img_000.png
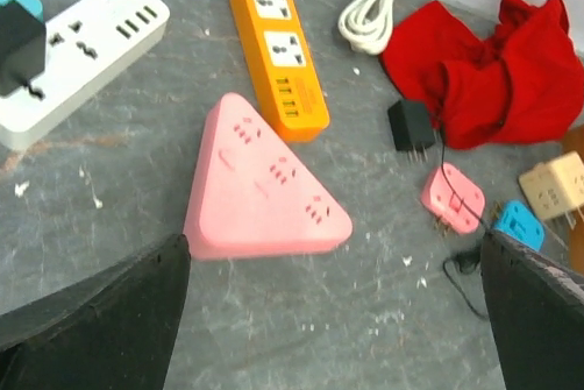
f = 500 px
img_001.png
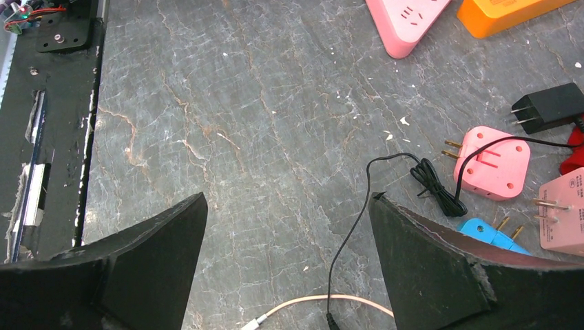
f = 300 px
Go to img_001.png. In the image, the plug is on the right.
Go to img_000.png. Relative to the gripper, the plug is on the left.
